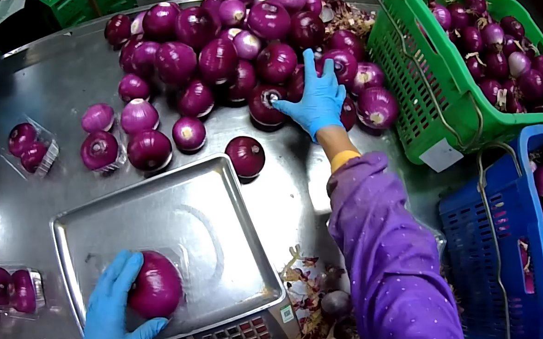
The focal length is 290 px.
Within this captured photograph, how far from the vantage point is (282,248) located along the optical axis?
52.7 cm

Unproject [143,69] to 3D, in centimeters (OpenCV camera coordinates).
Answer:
(-26.9, -20.8, 52.9)

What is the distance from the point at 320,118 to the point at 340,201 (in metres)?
0.15

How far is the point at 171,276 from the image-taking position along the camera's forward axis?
1.090 ft

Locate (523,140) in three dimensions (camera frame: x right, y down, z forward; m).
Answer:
(0.387, -0.041, 0.307)

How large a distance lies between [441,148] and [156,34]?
2.028 feet

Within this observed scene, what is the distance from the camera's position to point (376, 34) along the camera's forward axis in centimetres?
61.1

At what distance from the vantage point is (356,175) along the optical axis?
35.9cm

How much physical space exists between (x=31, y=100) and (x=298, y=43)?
0.76 meters

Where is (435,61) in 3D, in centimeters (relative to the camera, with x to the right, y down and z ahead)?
(28.7, -18.8, 41.4)

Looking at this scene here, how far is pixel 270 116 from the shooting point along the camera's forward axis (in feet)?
1.91

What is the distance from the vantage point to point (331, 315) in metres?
0.45

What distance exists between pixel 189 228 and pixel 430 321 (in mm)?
342

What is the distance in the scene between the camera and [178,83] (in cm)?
51.6

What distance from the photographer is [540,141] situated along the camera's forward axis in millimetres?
404

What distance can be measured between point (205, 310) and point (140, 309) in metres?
0.10

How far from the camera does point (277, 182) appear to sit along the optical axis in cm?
57.1

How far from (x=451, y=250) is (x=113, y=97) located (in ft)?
2.79
